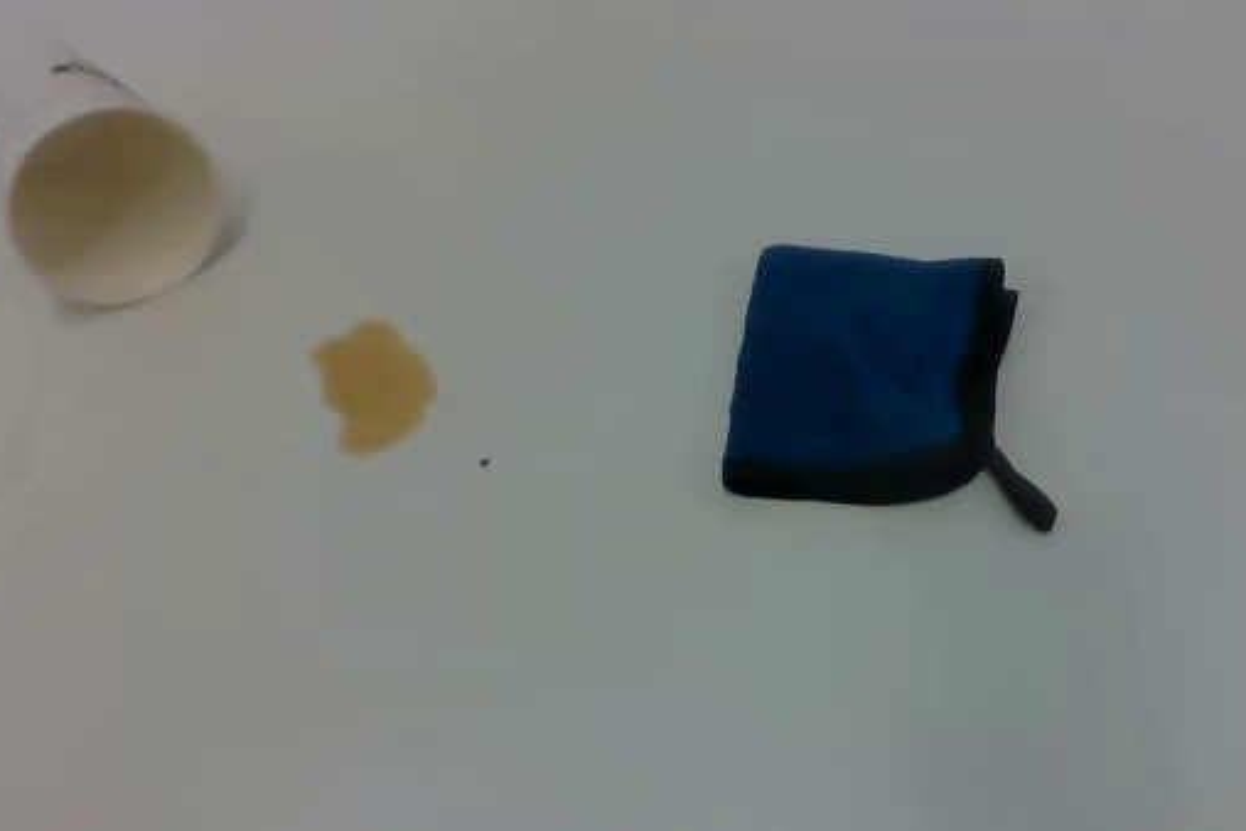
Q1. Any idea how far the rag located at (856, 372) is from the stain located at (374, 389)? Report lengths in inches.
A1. 7.8 in

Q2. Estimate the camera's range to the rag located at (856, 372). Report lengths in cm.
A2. 59.6 cm

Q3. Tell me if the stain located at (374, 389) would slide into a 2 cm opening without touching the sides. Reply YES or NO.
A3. NO

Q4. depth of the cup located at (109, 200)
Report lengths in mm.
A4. 629 mm

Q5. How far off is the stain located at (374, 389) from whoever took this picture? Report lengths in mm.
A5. 616 mm

